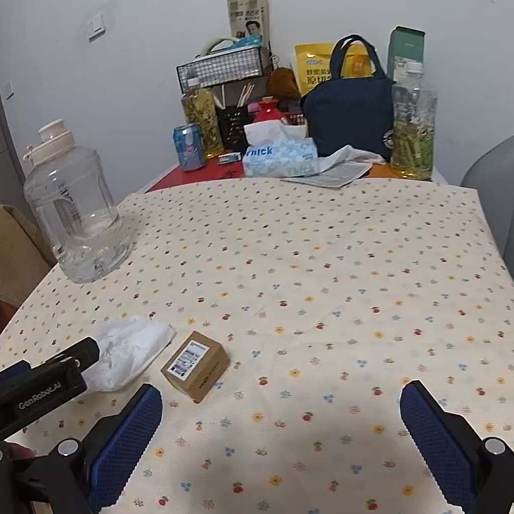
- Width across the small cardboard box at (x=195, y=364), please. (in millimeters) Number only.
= 40
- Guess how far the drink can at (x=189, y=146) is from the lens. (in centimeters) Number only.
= 62
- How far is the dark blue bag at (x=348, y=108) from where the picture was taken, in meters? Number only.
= 0.52
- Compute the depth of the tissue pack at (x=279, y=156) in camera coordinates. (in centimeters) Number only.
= 51
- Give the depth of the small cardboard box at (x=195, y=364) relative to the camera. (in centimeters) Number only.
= 22
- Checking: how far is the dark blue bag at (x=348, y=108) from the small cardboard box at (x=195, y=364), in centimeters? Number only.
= 57
